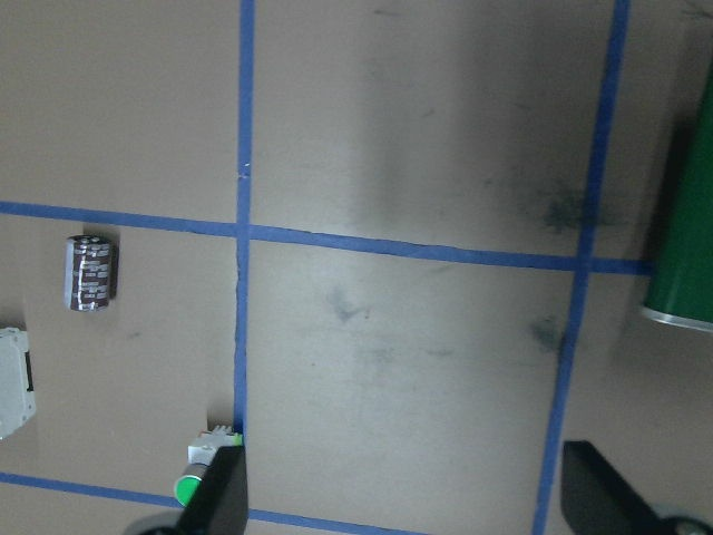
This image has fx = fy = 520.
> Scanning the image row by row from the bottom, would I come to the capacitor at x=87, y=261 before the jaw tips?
No.
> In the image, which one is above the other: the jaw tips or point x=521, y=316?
Point x=521, y=316.
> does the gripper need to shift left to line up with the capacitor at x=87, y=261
Yes.
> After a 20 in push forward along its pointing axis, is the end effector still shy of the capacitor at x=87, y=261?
No.
